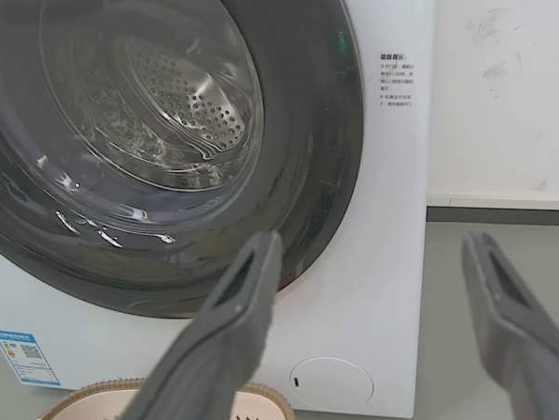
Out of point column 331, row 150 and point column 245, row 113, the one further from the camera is point column 245, row 113.
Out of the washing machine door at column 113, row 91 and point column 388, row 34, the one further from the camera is the washing machine door at column 113, row 91.
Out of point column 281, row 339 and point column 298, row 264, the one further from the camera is point column 281, row 339.
